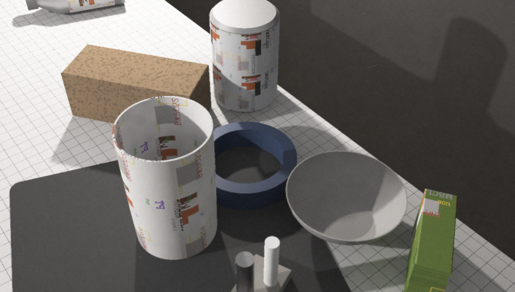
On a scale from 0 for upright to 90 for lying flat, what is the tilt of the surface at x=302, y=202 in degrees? Approx. 45 deg.
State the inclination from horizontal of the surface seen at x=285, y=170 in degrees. Approx. 0 deg.
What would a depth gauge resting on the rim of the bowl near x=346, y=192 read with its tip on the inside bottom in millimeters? Approx. 32 mm.
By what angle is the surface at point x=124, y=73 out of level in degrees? Approx. 0 deg.
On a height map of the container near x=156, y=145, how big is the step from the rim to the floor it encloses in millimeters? Approx. 120 mm.
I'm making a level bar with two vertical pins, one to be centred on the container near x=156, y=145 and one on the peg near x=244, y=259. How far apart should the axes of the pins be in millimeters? Approx. 104 mm.
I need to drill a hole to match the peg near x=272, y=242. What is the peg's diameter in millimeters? Approx. 11 mm.
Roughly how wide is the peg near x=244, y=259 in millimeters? Approx. 14 mm.
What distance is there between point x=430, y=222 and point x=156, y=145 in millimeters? Approx. 240 mm.
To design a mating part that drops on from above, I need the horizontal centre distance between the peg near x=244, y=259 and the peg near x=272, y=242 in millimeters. Approx. 27 mm.
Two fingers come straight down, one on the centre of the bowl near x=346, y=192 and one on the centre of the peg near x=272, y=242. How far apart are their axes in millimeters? Approx. 100 mm.
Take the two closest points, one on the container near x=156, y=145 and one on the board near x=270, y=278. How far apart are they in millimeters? Approx. 45 mm.
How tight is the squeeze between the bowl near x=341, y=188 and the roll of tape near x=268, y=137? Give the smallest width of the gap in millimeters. Approx. 9 mm.
